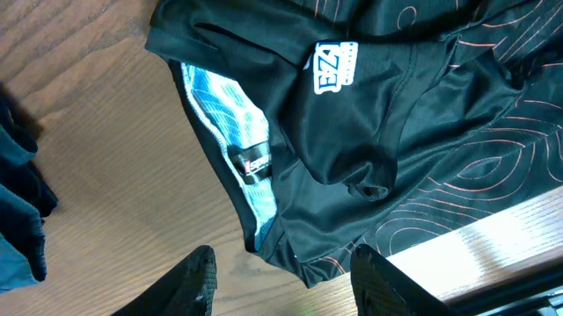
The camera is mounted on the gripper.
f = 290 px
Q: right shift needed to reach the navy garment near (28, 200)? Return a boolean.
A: false
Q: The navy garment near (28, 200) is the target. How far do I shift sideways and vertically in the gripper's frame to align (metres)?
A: It's 0.211 metres left and 0.063 metres down in the gripper's frame.
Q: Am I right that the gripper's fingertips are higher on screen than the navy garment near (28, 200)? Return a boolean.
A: False.
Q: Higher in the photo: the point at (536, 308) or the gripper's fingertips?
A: In the photo, the gripper's fingertips appear higher than the point at (536, 308).
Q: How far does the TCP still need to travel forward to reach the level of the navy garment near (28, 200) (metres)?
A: Around 0.124 metres forward.
